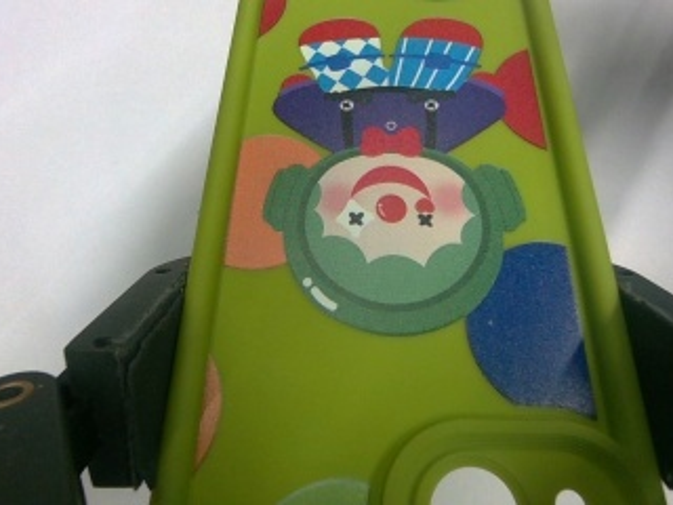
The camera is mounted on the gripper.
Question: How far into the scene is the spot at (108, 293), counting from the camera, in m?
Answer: 0.167 meters

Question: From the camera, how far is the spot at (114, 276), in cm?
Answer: 16.9 centimeters

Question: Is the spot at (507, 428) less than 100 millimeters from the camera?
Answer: yep

